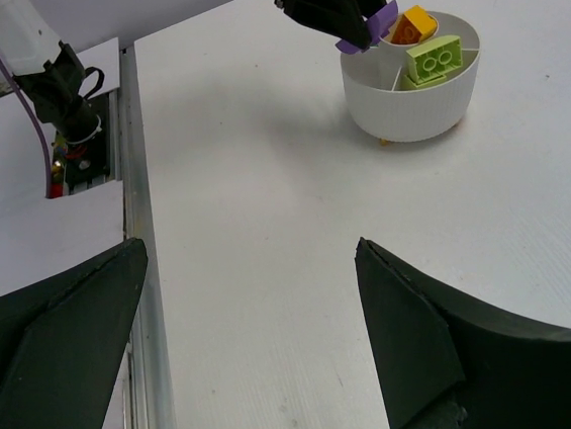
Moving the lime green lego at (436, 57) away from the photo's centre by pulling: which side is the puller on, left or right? Right.
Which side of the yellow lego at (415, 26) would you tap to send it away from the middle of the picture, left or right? Left.
